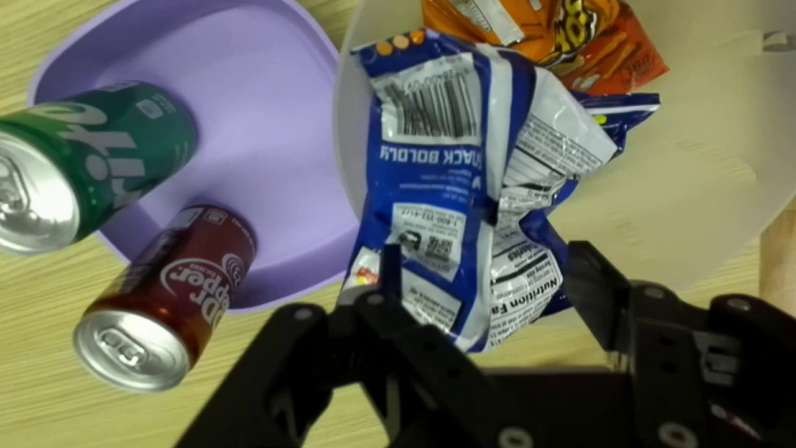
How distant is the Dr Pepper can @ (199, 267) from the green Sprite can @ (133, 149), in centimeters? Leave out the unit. 6.9
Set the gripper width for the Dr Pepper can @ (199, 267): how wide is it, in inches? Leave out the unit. 2.2
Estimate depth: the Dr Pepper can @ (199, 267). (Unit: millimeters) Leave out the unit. 243
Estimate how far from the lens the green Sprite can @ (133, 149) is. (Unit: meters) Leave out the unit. 0.209
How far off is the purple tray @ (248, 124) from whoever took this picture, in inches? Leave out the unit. 10.7
